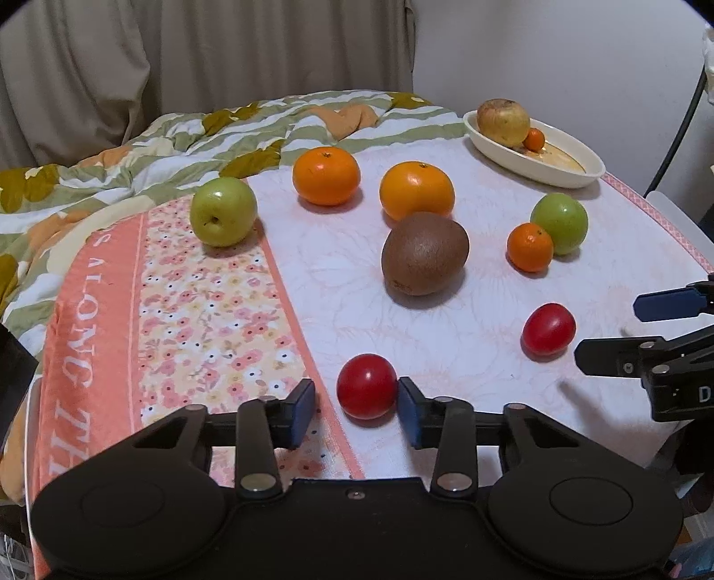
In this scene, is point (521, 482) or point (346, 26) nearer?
point (521, 482)

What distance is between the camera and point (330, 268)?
229 millimetres

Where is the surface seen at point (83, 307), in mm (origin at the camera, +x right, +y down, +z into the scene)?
(-214, -3, 197)

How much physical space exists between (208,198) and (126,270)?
0.331ft

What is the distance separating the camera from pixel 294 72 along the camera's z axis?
3.708 feet

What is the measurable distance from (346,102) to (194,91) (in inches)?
24.90

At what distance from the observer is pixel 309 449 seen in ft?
0.497

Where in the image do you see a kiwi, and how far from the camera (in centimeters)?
[425, 253], 19.2 centimeters

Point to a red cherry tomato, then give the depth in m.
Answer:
(367, 393), 0.139 m

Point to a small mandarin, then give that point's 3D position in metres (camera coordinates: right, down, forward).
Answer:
(530, 246), at (0.123, -0.046, 0.213)

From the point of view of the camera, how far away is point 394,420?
0.161 metres

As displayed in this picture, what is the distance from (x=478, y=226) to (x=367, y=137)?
0.687 m

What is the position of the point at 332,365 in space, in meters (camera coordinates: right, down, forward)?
(-0.013, 0.029, 0.182)

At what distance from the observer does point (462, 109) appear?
106.8 cm

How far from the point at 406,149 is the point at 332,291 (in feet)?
0.785

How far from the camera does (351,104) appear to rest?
92.0 cm

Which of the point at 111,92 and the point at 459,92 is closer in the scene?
the point at 111,92

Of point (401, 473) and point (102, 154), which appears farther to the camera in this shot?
point (102, 154)

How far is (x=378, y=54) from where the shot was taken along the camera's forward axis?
1187mm

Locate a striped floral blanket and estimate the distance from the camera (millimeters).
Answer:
(250, 134), 805 millimeters

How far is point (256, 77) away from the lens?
3.563 ft
